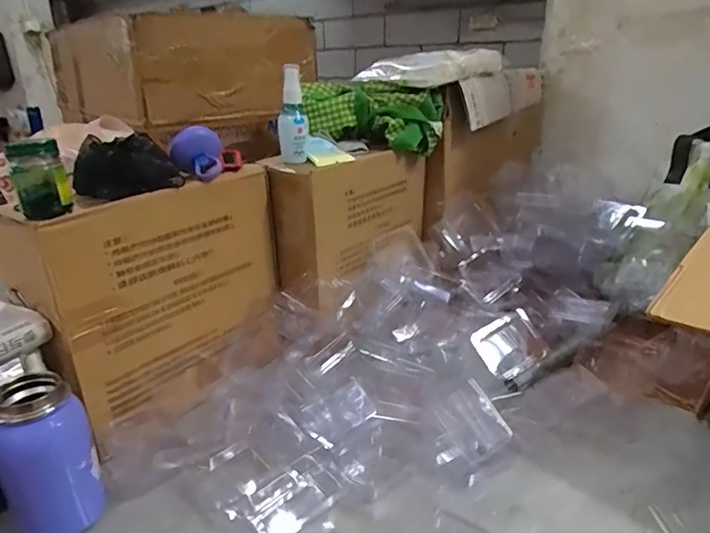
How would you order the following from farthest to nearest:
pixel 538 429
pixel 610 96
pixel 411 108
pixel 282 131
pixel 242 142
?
pixel 610 96 > pixel 242 142 > pixel 411 108 > pixel 282 131 > pixel 538 429

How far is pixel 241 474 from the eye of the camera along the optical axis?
20.69 inches

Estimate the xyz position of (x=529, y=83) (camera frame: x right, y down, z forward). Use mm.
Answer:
(326, -342, 951)

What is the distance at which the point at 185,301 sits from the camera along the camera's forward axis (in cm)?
59.8

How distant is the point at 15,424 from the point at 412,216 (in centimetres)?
60.3

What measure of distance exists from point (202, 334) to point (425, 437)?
29.3 centimetres

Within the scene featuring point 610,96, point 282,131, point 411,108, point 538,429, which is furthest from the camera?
point 610,96

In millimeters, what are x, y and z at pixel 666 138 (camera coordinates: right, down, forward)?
(552, -227, 903)

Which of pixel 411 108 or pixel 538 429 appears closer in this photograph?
pixel 538 429

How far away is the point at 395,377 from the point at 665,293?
0.324 meters

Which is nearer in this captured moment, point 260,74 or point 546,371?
point 546,371

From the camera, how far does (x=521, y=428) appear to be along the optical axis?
1.918 ft

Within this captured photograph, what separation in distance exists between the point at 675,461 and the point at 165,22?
0.863 meters

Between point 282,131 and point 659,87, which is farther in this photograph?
point 659,87

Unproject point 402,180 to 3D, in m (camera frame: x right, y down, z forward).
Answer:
(0.075, -0.136, 0.799)

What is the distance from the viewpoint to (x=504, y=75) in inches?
34.46

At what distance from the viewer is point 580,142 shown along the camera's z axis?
1020mm

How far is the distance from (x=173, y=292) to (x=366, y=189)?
0.303m

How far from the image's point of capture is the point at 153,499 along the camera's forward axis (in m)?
0.510

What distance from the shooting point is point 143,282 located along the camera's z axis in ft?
1.792

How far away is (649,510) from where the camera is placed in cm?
47.7

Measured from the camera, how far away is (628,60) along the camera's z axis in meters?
0.931

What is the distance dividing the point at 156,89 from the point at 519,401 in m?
0.679
